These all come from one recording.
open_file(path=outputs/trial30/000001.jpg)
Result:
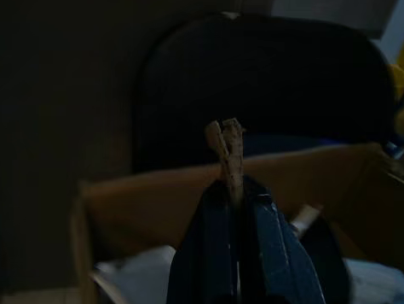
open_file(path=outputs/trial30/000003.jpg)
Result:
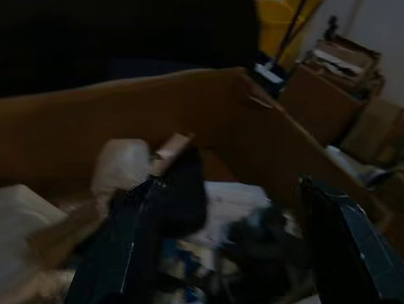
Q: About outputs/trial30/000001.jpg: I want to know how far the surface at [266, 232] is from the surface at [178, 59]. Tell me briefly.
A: ~39.1 cm
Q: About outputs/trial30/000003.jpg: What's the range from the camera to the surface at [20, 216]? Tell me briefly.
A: About 36.1 cm.
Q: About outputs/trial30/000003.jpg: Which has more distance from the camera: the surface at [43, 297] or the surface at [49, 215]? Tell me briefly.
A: the surface at [49, 215]
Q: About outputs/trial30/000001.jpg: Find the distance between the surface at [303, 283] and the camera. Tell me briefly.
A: Somewhere near 6.6 cm.
